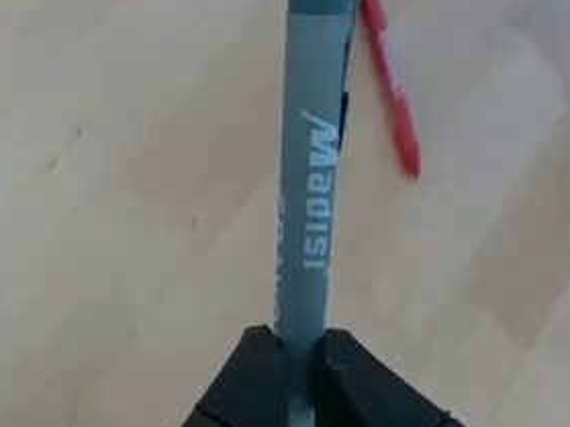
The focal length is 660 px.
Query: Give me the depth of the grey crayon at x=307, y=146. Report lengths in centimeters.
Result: Around 9 centimeters.
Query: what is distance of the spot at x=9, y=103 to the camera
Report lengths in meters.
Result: Estimated at 0.25 meters.
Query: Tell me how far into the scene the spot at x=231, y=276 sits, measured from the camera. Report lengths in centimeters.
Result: It's roughly 26 centimeters from the lens.
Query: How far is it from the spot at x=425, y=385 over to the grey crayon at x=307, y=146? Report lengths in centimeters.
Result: Roughly 21 centimeters.
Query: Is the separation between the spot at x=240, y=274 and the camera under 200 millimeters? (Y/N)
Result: N.
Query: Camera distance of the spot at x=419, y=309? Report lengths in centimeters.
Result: I'd estimate 29 centimeters.
